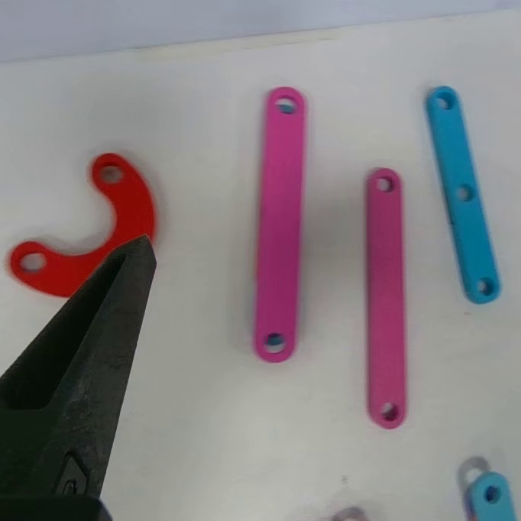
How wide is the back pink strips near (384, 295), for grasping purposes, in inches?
0.8 in
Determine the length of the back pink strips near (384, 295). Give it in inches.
5.1 in
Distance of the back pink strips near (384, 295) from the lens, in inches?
9.6 in
